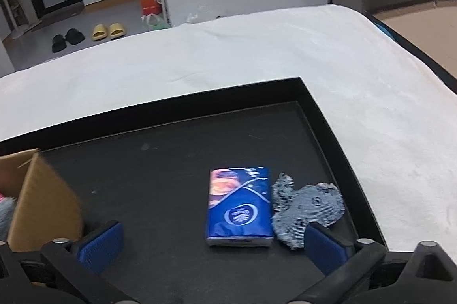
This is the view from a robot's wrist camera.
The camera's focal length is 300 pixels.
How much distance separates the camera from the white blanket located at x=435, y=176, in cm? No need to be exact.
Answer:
Around 24 centimeters.
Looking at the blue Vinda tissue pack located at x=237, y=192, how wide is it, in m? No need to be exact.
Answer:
Best guess: 0.05 meters.
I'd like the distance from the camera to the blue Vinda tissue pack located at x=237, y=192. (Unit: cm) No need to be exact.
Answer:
Roughly 24 centimeters from the viewpoint.
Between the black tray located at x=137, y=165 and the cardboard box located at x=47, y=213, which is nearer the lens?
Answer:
The closer one is the cardboard box.
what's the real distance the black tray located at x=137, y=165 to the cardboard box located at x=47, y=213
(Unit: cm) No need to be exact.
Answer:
~13 centimeters
